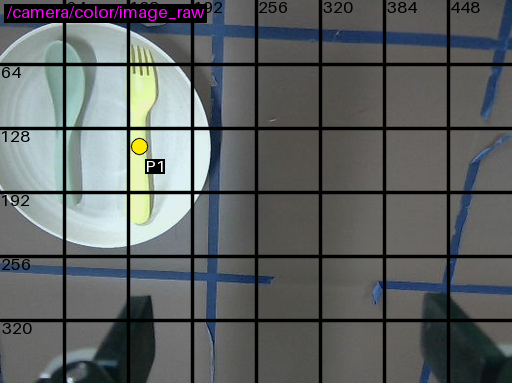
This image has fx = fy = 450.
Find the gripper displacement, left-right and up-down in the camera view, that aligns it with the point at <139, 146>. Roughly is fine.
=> left by 120 mm, then up by 33 mm
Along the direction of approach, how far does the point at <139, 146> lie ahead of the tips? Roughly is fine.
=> 252 mm
